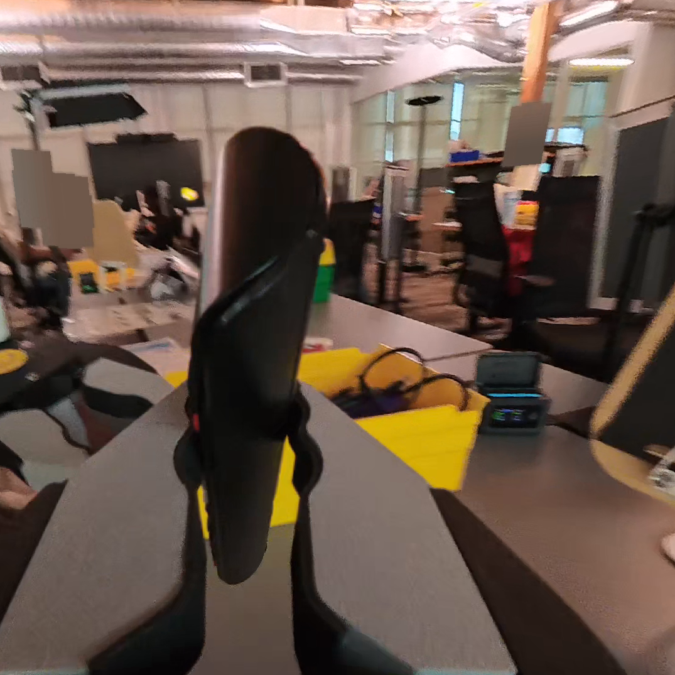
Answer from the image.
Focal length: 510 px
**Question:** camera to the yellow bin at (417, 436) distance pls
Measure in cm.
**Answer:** It's 47.7 cm away.

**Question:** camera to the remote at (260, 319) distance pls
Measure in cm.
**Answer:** It's 8.9 cm away.

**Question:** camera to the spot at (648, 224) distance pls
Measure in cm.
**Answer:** It's 88.9 cm away.

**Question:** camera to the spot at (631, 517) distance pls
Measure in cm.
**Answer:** It's 49.1 cm away.

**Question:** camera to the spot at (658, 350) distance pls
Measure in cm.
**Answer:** It's 44.3 cm away.

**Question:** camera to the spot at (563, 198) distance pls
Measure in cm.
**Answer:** It's 230.1 cm away.

